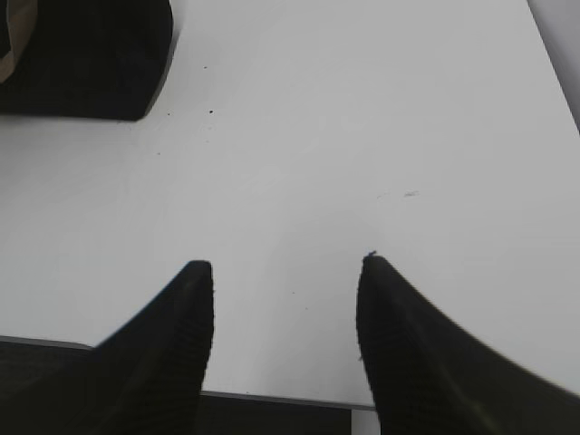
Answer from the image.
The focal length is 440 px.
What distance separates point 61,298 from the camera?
348mm.
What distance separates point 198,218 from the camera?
391mm.
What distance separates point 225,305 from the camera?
349mm.
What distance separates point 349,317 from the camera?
347mm.
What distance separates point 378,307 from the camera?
101mm.
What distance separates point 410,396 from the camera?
81mm.
